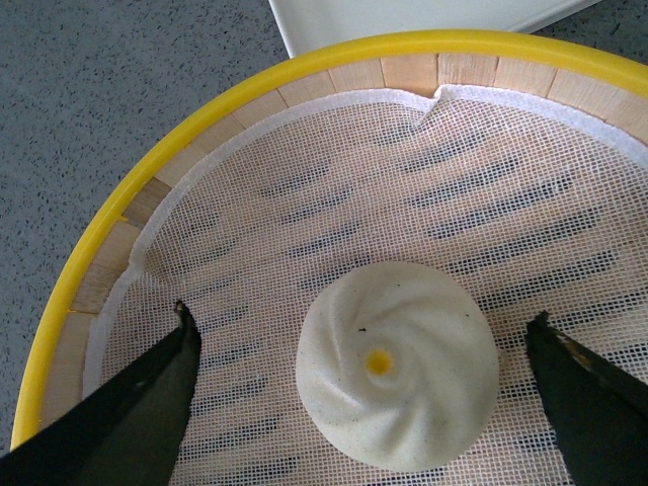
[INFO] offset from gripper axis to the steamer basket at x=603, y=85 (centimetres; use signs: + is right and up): 6.7, 5.4
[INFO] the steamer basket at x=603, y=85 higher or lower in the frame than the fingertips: higher
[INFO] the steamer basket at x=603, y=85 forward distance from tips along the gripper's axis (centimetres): 3.8
